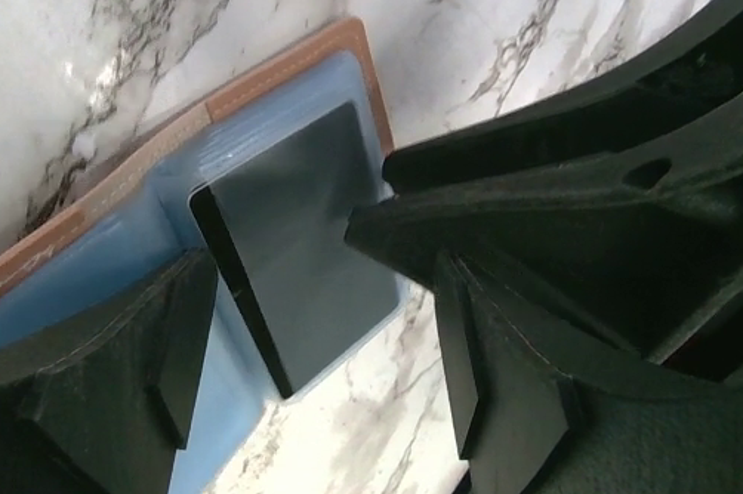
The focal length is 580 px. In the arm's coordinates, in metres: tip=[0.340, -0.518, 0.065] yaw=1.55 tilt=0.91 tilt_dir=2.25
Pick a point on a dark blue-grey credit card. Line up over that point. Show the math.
Dark blue-grey credit card: pixel (308, 235)
Where the gripper would land: (274, 240)
Error right in the image ≈ 0.012 m
Error up in the image ≈ -0.002 m
Image right, in the arm's axes = (cos(yaw), sin(yaw)) = (cos(1.55), sin(1.55)) = (0.021, 1.000)
Image up, in the arm's axes = (-sin(yaw), cos(yaw)) = (-1.000, 0.021)
Move = error right × image right + error up × image up = 0.012 × (0.021, 1.000) + (-0.002) × (-1.000, 0.021) = (0.002, 0.012) m
Goal = tip + move = (0.340, -0.518) + (0.002, 0.012) = (0.342, -0.506) m
Length of the move = √(0.002² + 0.012²) = 0.012 m
Already lined up (within 0.02 m)? 0.012 < 0.02, so yes
